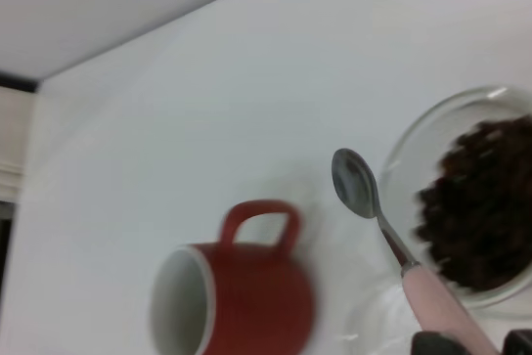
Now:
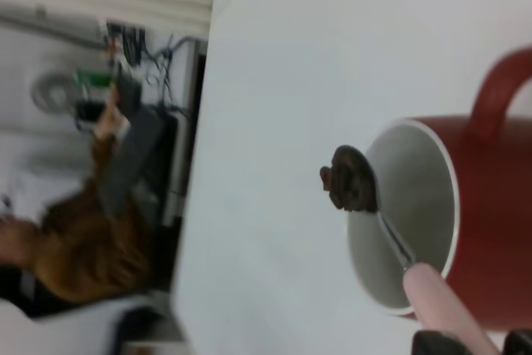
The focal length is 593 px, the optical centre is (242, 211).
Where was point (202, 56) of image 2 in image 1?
[6, 220]
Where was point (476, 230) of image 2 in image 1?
[225, 305]
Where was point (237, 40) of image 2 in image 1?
[46, 203]
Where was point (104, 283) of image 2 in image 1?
out of view
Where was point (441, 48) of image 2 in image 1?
[205, 205]
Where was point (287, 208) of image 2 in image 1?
[98, 338]
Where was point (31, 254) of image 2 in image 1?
out of view
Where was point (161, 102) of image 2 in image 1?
out of view
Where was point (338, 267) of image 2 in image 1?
out of view
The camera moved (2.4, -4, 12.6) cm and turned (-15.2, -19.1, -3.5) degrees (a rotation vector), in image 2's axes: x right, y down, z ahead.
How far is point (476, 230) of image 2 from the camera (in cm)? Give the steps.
In image 1: (225, 305)
Lens distortion: small
With the camera's turn undone = (225, 305) rotated by (15.2, 19.1, 3.5) degrees = (428, 151)
Parallax in y = 151 − 230 = -79 px
Pixels from centre = 151 − 211 = -60 px
Depth = (focal length × move down − pixels from centre × move ahead) ÷ parallax = (593 × (-4) − (-60) × 12.6) ÷ (-79) = (-2372 − (-756)) ÷ (-79) = -1616 ÷ (-79) = 20.5 cm
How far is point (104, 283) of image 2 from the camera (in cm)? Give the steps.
In image 1: out of view, so can't triangulate
Depth by eye ≈ 174.6 cm
